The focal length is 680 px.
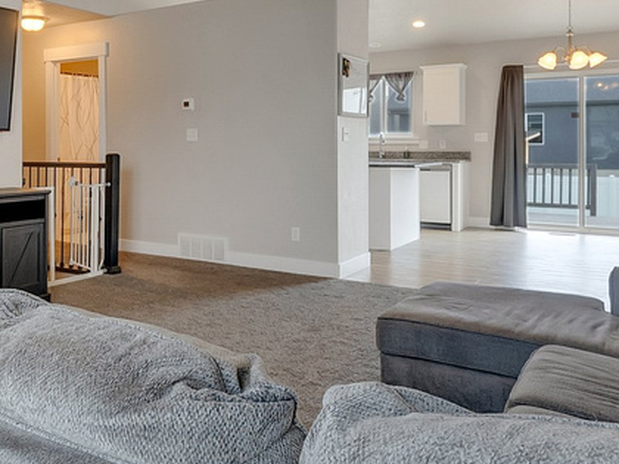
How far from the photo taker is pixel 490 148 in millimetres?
9529

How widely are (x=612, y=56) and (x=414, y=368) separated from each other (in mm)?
7432

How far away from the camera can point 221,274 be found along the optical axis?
554 centimetres

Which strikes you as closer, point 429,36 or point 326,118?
point 326,118

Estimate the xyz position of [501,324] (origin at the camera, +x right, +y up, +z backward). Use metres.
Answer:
(0.62, -0.30, -2.62)

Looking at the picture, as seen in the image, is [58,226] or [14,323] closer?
[14,323]

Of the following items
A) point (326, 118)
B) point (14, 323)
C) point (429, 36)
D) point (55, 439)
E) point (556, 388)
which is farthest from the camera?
point (429, 36)

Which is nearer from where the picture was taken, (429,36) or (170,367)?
(170,367)

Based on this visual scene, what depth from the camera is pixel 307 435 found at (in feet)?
2.60

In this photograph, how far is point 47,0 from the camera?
5370mm

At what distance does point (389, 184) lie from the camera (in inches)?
280

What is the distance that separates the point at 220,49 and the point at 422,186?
14.0 ft

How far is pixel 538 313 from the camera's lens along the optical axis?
9.19 feet

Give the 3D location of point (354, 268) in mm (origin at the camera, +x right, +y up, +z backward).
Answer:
(307, -272, -5819)

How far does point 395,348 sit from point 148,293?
8.08 feet

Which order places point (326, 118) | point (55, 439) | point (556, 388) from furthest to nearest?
point (326, 118) > point (556, 388) > point (55, 439)

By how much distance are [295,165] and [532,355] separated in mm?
3468

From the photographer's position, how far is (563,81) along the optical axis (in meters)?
9.47

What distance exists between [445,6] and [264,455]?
780 cm

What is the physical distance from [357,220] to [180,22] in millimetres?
2361

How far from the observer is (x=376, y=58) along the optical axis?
32.9 ft

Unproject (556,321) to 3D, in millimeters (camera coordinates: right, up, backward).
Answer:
(810, -288, -2699)

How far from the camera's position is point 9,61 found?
4075 mm
